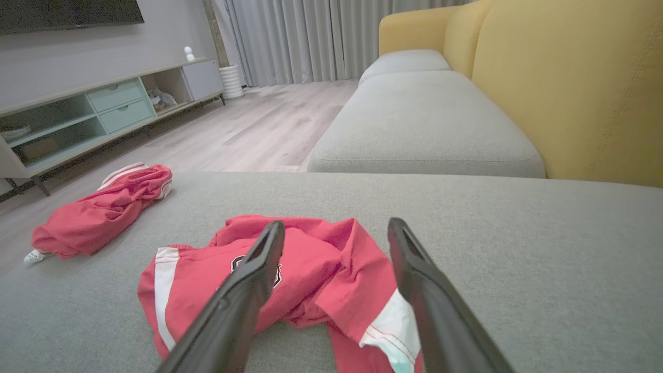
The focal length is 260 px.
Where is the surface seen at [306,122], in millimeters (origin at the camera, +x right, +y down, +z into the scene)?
(-209, -697, 2084)

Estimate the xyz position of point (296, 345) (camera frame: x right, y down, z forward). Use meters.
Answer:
(-0.032, 0.122, 0.227)

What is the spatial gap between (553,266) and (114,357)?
0.449 m

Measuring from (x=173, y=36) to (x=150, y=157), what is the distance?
5.484 feet

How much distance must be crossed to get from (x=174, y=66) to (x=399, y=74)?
6.973 ft

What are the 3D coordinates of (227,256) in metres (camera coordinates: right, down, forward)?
(-0.110, 0.051, 0.268)

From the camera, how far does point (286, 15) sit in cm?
328.0

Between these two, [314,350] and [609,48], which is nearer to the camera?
[314,350]

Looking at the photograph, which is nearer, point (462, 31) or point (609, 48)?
point (609, 48)

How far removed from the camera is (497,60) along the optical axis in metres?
0.972

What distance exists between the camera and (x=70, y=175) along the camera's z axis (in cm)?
173.4

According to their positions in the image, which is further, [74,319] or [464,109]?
[464,109]

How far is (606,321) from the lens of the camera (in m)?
0.205

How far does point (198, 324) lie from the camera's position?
0.213 feet

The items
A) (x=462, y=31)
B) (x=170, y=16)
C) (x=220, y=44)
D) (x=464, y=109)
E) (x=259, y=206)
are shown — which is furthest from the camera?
(x=220, y=44)

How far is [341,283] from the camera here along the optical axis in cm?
19.7

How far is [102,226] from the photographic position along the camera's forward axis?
1.188 feet

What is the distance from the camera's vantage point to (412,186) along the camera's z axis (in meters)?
0.416

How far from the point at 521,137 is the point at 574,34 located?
227 mm

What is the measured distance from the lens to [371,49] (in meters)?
3.299

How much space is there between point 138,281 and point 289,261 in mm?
222

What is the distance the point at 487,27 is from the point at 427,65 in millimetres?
538

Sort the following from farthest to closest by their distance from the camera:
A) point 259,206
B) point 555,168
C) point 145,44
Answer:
point 145,44
point 555,168
point 259,206
